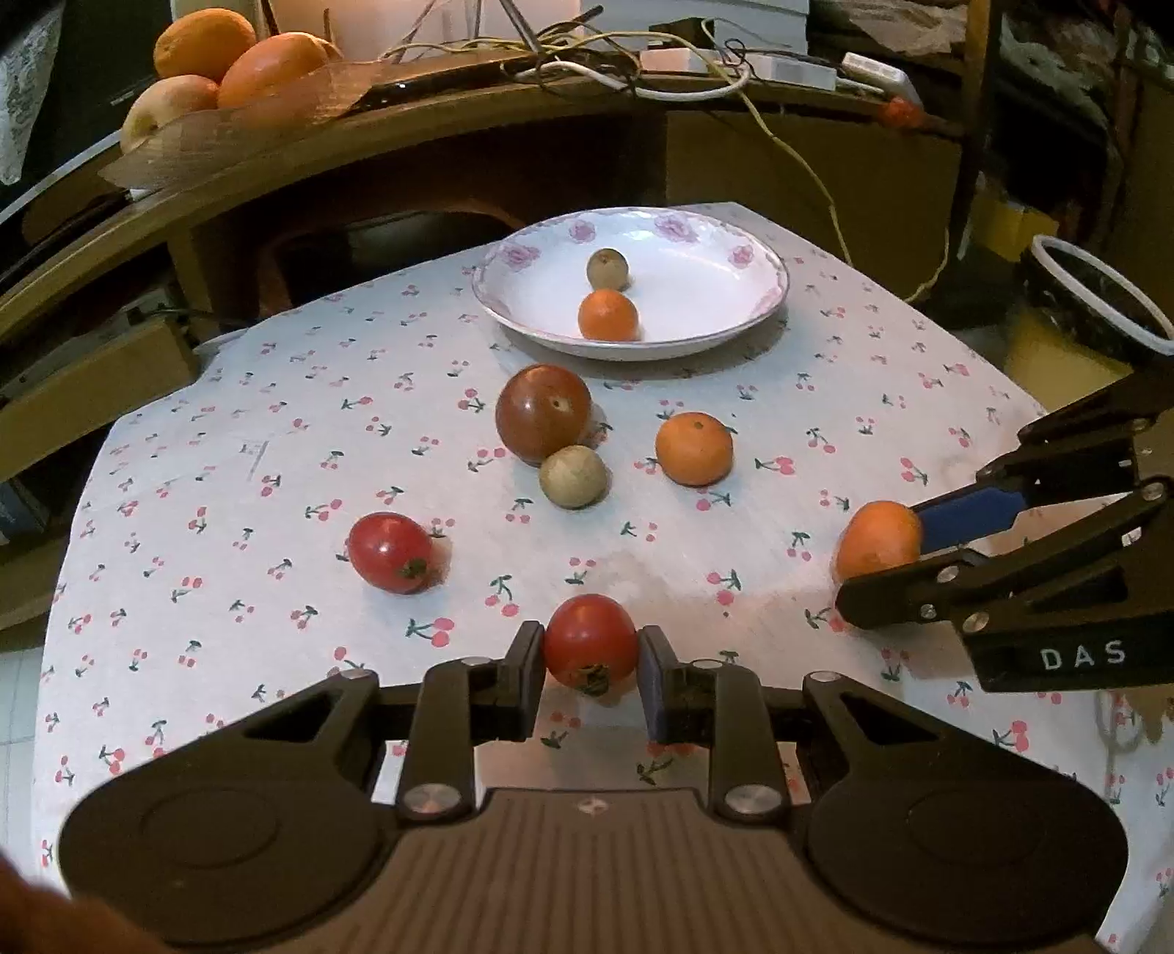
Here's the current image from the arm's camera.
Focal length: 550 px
Question: So how far away from us is the tan round fruit at pixel [573, 478] in this picture (centimetres)? Use a full sentence.
Answer: The tan round fruit at pixel [573, 478] appears at a camera distance of 21.2 centimeters.

Question: the orange at pixel [694, 448] how wide
Answer in centimetres. Use a full sentence.
Answer: Measured across, the orange at pixel [694, 448] comes to 3.2 centimeters.

Question: Grasp planning: width of the tan round fruit at pixel [573, 478] (centimetres)? Use a full sentence.
Answer: Side to side, the width of the tan round fruit at pixel [573, 478] is about 2.6 centimeters.

Question: Tell me which of the small red tomato at pixel [588, 641] and the white flowered plate at pixel [734, 293] sits nearer to the lens. Use a full sentence.
Answer: Depth-wise, of the small red tomato at pixel [588, 641] and the white flowered plate at pixel [734, 293], the nearer is the small red tomato.

Question: What's the straight distance from the curved wooden shelf at pixel [366, 147] over to the small red tomato at pixel [588, 641] (centimetres)? Use a full sentence.
Answer: The distance of the curved wooden shelf at pixel [366, 147] from the small red tomato at pixel [588, 641] is about 36.6 centimeters.

Question: Is the brown longan-like fruit at pixel [608, 267] or is the large dark red fruit at pixel [543, 412] the farther one from the camera? Use a full sentence.
Answer: When the brown longan-like fruit at pixel [608, 267] and the large dark red fruit at pixel [543, 412] are compared by camera distance, the farther is the brown longan-like fruit.

